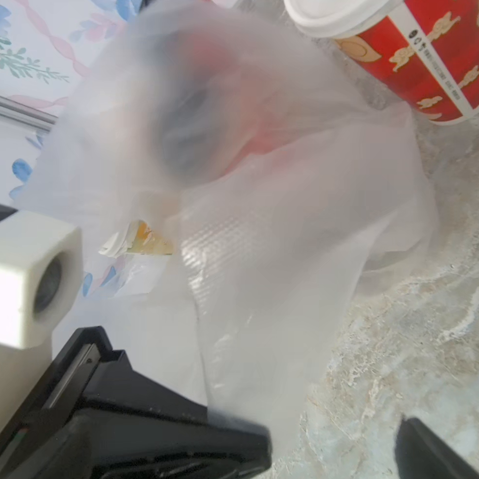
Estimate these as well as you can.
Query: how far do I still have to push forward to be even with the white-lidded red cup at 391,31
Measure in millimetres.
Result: Around 142 millimetres
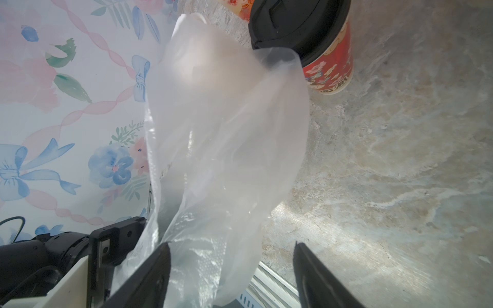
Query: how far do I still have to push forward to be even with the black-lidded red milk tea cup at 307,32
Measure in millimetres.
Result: Around 105 millimetres
